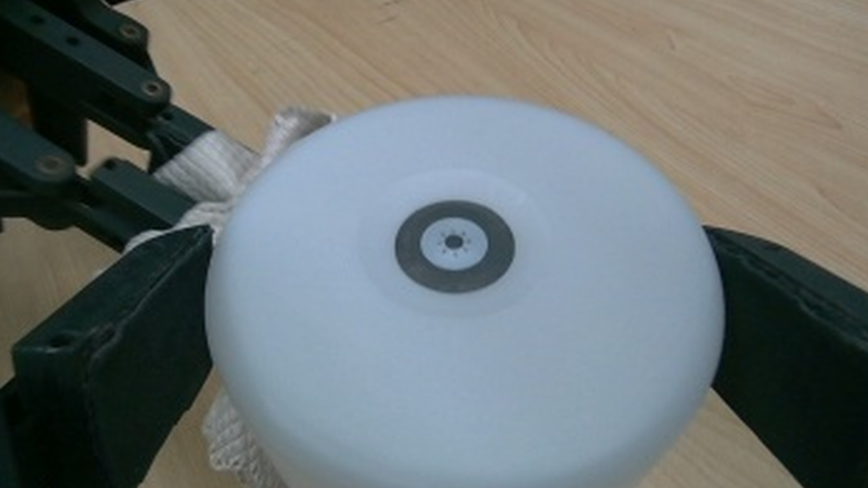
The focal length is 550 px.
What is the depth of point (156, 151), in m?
0.139
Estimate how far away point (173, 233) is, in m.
0.084
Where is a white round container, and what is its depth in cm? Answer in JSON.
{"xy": [466, 286], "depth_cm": 7.3}
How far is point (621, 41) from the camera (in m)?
0.342
